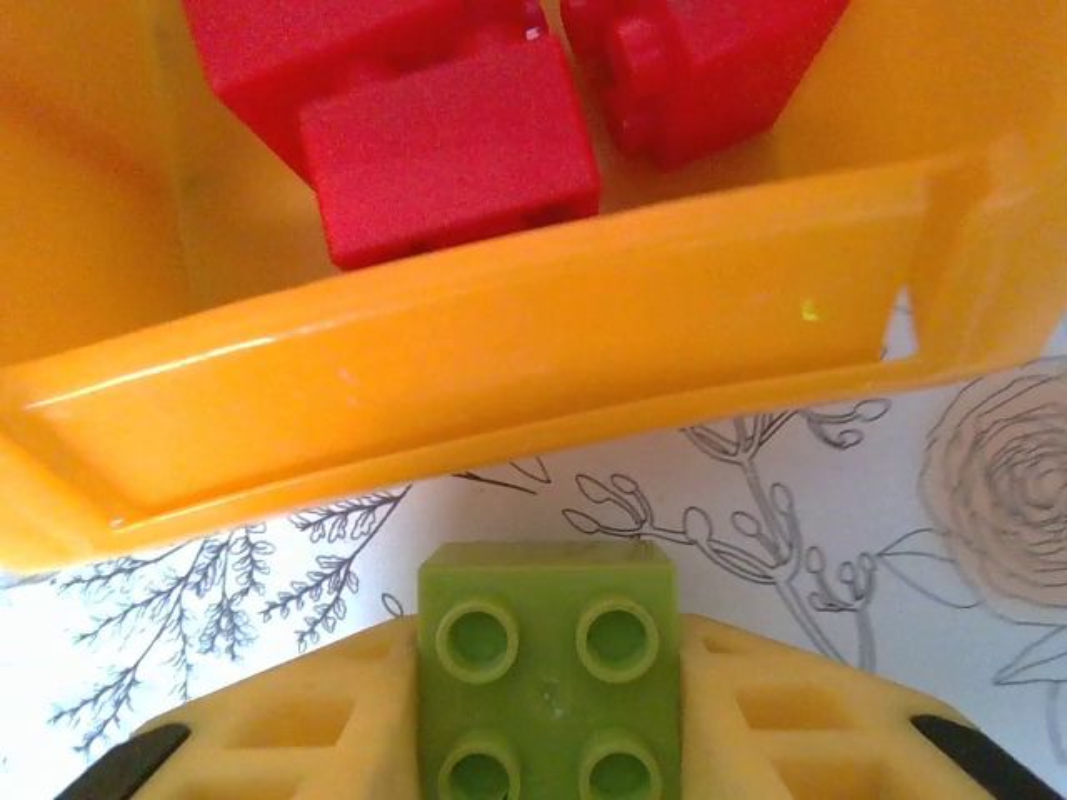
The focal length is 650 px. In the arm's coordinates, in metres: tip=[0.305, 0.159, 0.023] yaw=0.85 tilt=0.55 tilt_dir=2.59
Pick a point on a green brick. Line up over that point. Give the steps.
Green brick: at (547, 669)
Where the gripper would land: (546, 647)
Error right in the image ≈ 0.002 m
Error up in the image ≈ 0.001 m
Image right, in the arm's axes = (cos(yaw), sin(yaw)) = (cos(0.85), sin(0.85)) = (0.660, 0.751)
Image up, in the arm's axes = (-sin(yaw), cos(yaw)) = (-0.751, 0.660)
Move = error right × image right + error up × image up = 0.002 × (0.660, 0.751) + 0.001 × (-0.751, 0.660) = (0.001, 0.002) m
Target = tip + move = (0.305, 0.159) + (0.001, 0.002) = (0.306, 0.161) m
Length of the move = √(0.001² + 0.002²) = 0.002 m
Lined up to begin with (within 0.02 m)? 0.002 < 0.02, so yes
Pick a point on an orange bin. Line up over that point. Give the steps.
Orange bin: at (502, 367)
Where the gripper would land: (546, 647)
Error right in the image ≈ -0.001 m
Error up in the image ≈ 0.035 m
Image right, in the arm's axes = (cos(yaw), sin(yaw)) = (cos(0.85), sin(0.85)) = (0.660, 0.751)
Image up, in the arm's axes = (-sin(yaw), cos(yaw)) = (-0.751, 0.660)
Move = error right × image right + error up × image up = -0.001 × (0.660, 0.751) + 0.035 × (-0.751, 0.660) = (-0.027, 0.022) m
Target = tip + move = (0.305, 0.159) + (-0.027, 0.022) = (0.278, 0.181) m
Length of the move = √((-0.027)² + 0.022²) = 0.035 m
Lined up to begin with (within 0.02 m)? 0.035 ≥ 0.02, so no
